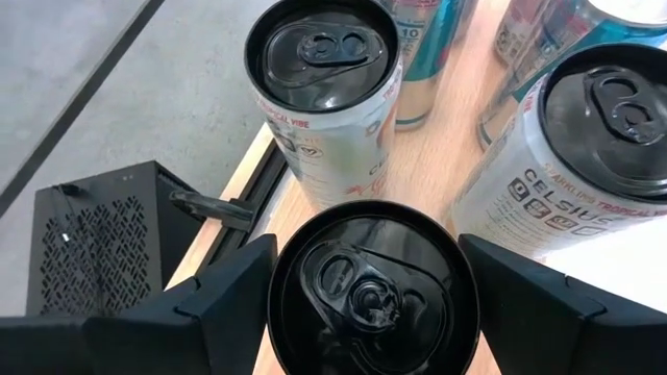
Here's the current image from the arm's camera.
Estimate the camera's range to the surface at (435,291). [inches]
about 3 in
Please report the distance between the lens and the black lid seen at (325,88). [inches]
about 5 in
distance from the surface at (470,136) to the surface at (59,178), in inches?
about 64 in
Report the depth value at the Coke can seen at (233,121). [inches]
not in frame
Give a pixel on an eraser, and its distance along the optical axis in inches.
not in view
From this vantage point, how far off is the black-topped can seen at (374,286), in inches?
about 3 in
